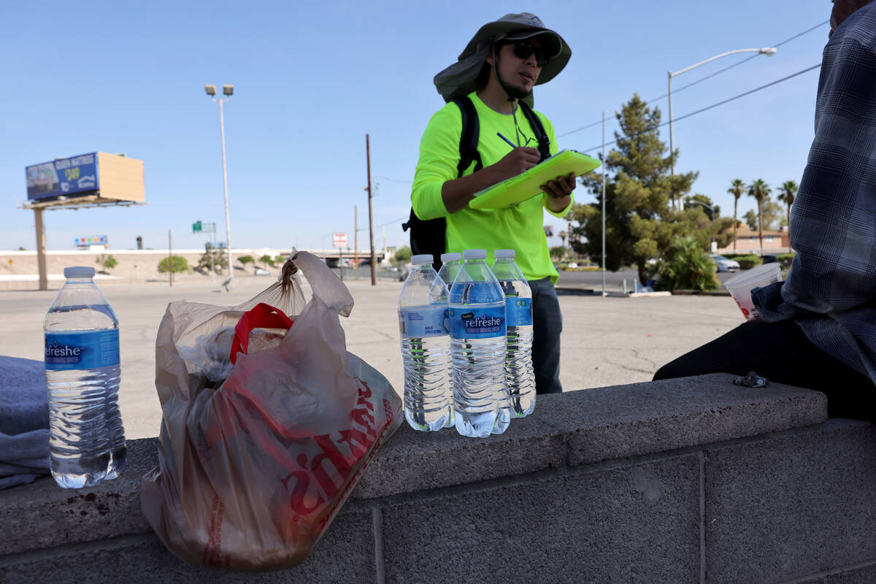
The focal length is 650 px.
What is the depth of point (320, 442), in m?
1.000
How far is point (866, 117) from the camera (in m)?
1.248
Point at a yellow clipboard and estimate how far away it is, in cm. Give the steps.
Pixel: (533, 179)
Edges: (469, 206), (595, 158)
Span in the image = √((595 − 469)² + (206 − 158)²) = 135 px
Actual span ≈ 30.1 cm
Depth = focal length × actual span / span in the image = 650 × 30.1 / 135 = 144.9 cm
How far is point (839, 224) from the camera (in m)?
1.273
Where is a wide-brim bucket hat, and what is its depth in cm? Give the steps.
Pixel: (480, 49)
Edges: (434, 79), (559, 35)
Span in the image = √((559 − 434)² + (79 − 35)²) = 133 px
Actual span ≈ 34.0 cm
Depth = focal length × actual span / span in the image = 650 × 34.0 / 133 = 166.2 cm
